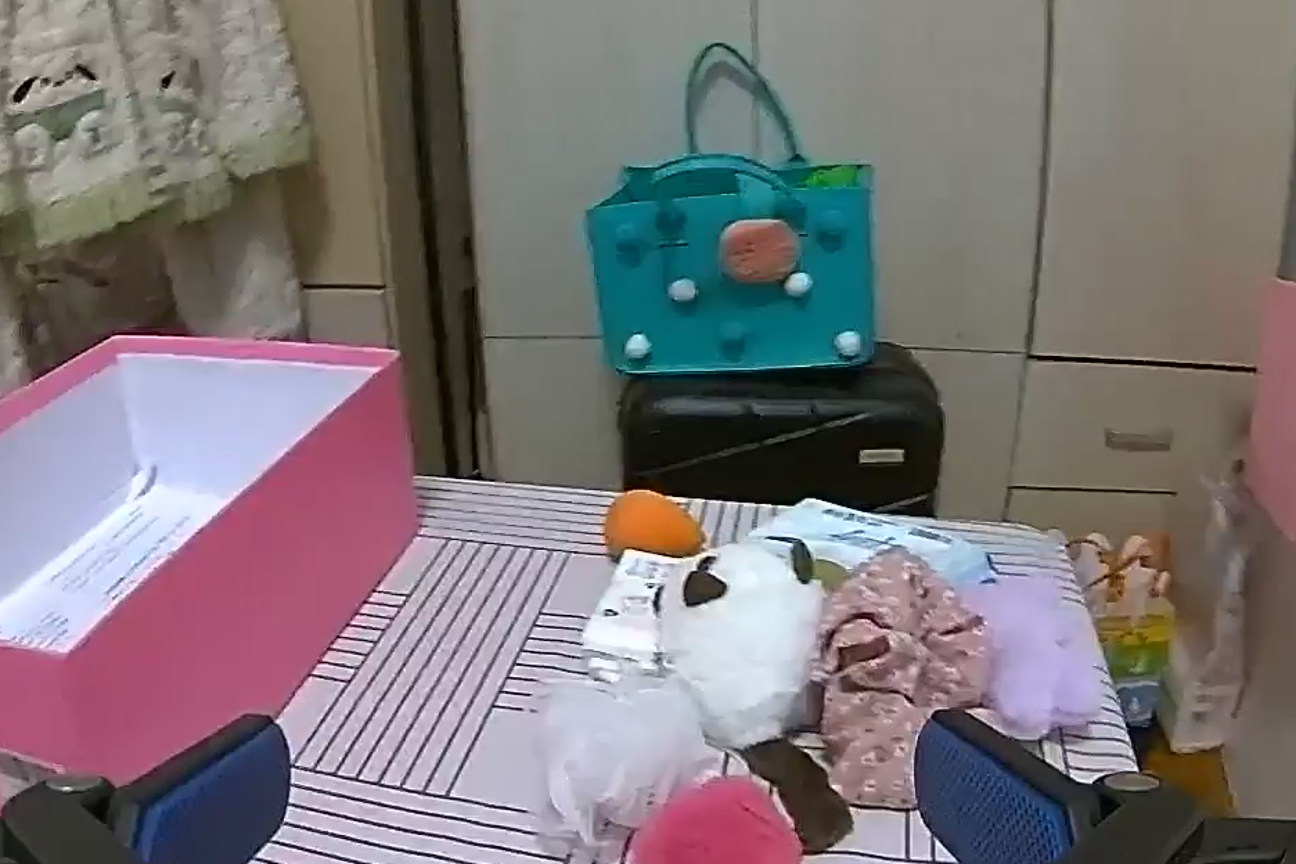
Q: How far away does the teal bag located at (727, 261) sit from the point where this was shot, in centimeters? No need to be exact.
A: 103 cm or so.
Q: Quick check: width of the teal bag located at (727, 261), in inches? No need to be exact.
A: I'd say 12 in.
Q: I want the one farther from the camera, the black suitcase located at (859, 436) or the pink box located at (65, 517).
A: It's the black suitcase.
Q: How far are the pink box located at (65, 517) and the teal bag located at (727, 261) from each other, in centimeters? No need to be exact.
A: Around 70 cm, point to point.
